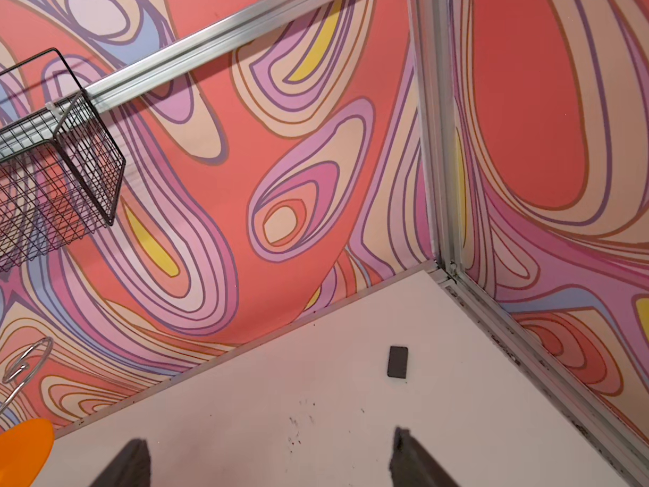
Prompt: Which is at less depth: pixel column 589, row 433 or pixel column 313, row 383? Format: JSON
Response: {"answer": "pixel column 589, row 433"}

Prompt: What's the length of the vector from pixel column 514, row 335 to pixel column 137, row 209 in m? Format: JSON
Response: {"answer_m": 0.596}

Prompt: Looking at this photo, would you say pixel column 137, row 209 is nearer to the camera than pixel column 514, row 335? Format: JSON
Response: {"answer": true}

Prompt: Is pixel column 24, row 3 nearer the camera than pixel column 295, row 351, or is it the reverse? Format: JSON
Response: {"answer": "pixel column 24, row 3"}

